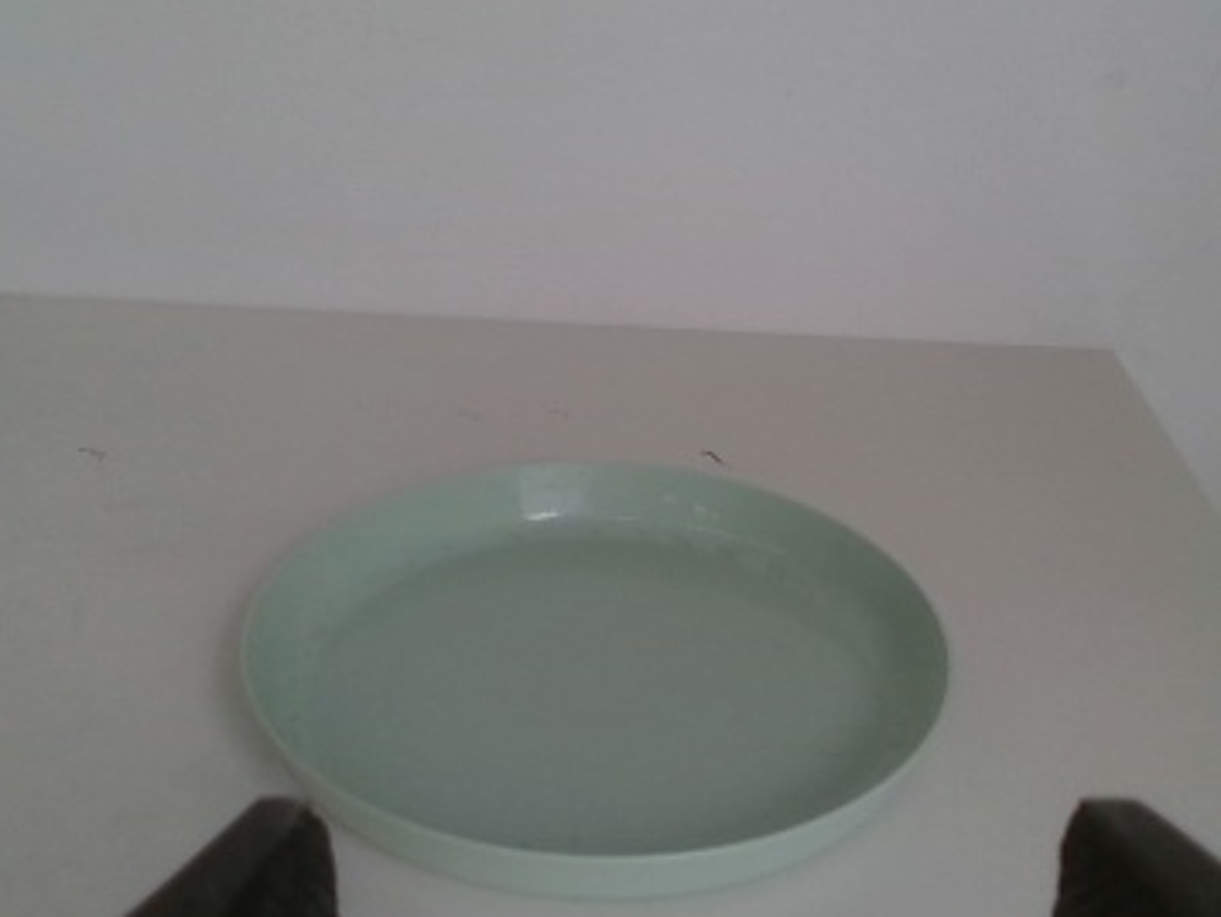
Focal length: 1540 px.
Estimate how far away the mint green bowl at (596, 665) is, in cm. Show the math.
Actual span ≈ 18.0 cm
Edge pixels: (247, 682), (945, 682)
Span in pixels = 945 − 247 = 698 px
Depth = focal length × actual span / span in pixels = 1540 × 18.0 / 698 = 39.7 cm
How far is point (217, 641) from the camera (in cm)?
43.6
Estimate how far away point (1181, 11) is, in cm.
58.8
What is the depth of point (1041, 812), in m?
0.384
